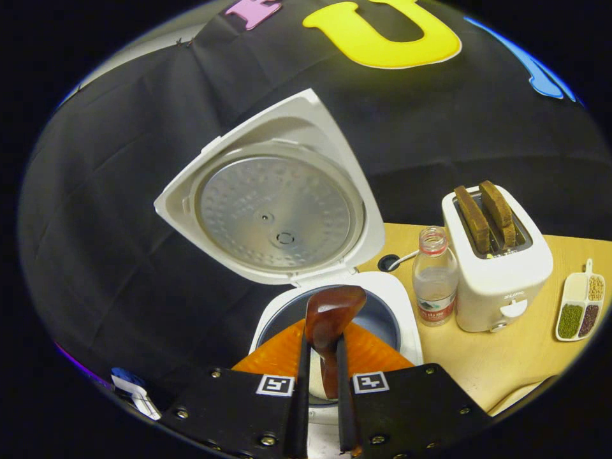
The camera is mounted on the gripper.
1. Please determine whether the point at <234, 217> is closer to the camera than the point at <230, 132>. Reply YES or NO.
NO.
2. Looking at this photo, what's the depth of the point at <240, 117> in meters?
0.612 m.
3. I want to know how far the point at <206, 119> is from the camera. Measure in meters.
0.664 m.
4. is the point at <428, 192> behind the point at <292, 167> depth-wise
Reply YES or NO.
YES.
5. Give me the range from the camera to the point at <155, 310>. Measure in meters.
0.688 m.
